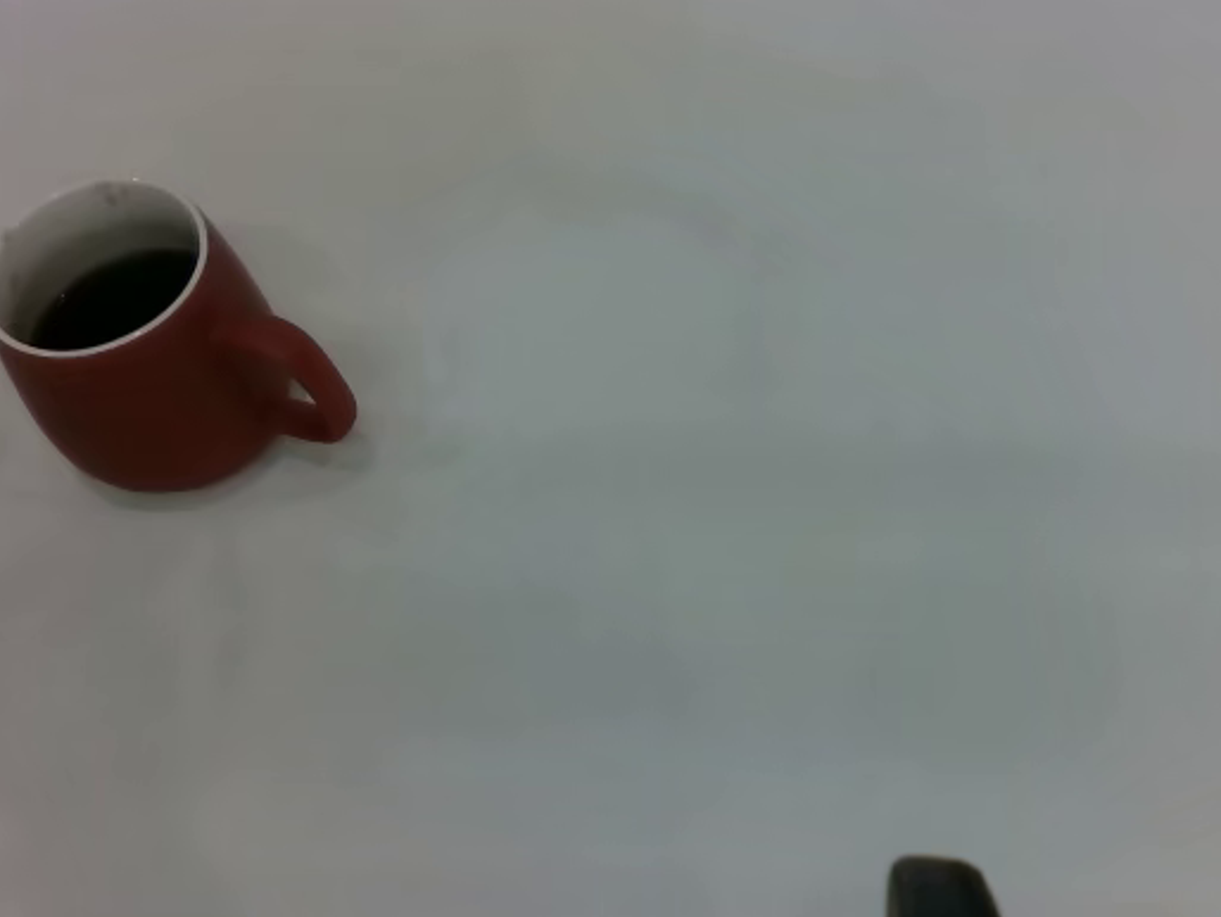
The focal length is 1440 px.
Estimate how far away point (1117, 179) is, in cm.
64.1
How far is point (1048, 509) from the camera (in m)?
0.560
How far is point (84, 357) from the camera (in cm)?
49.2
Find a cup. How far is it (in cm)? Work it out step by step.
Pixel: (146, 345)
Opposite edges: (53, 441), (246, 272)
Apparent span = √((246 − 53)² + (441 − 272)²) = 257 px
True span ≈ 9.6 cm
Distance from the camera = focal length × true span ÷ apparent span = 1440 × 9.6 ÷ 257 = 53.8 cm
